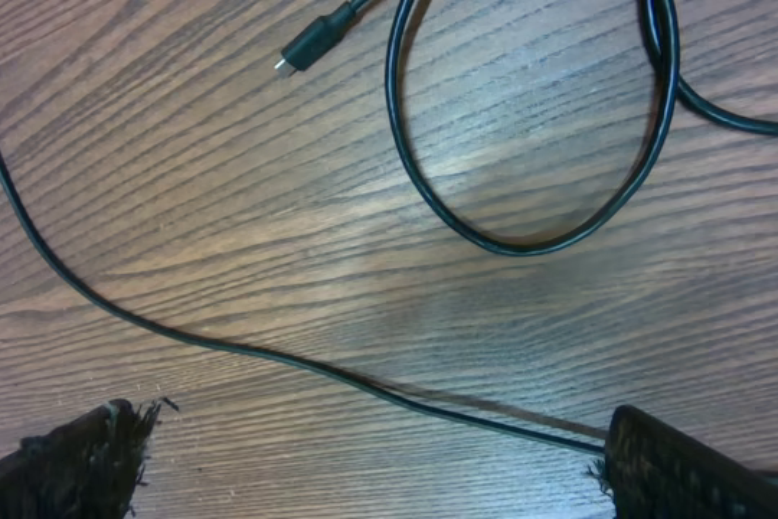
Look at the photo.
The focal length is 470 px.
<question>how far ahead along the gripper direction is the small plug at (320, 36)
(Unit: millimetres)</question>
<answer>around 139 millimeters</answer>
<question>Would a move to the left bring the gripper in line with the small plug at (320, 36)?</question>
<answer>yes</answer>
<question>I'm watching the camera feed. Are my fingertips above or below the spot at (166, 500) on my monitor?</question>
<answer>above</answer>
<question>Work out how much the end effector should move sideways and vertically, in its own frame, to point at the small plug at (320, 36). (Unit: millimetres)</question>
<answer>left by 26 millimeters / up by 74 millimeters</answer>
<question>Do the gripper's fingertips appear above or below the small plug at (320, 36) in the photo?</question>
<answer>below</answer>
